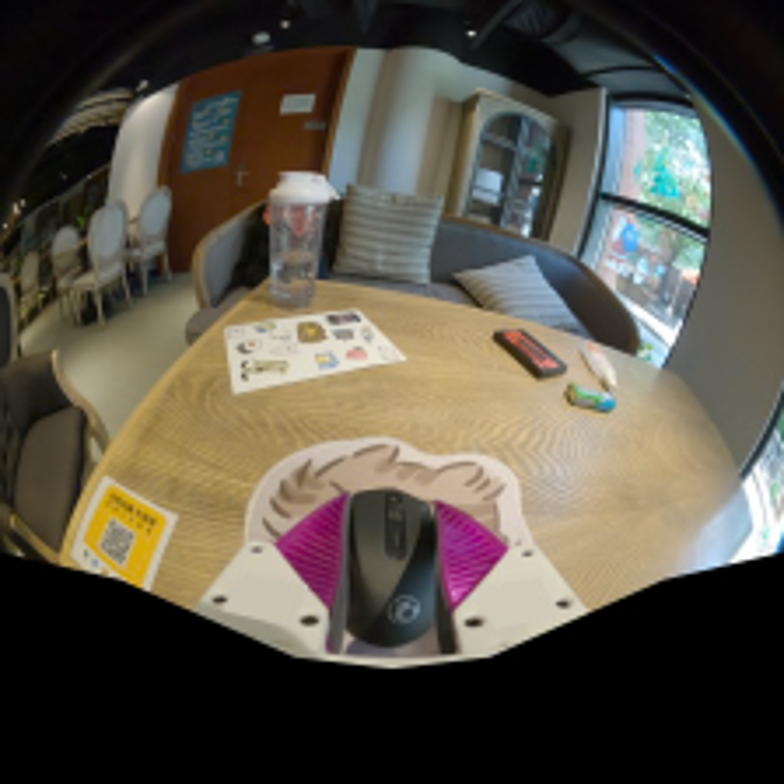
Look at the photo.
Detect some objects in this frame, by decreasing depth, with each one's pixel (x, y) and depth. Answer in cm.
wooden display cabinet: [509, 162], 173.8 cm
gray sofa: [460, 243], 127.9 cm
striped pillow: [519, 288], 119.7 cm
striped pillow: [386, 236], 119.7 cm
white marker: [603, 369], 46.6 cm
white sticker sheet: [302, 348], 38.6 cm
clear plastic bottle: [299, 201], 35.5 cm

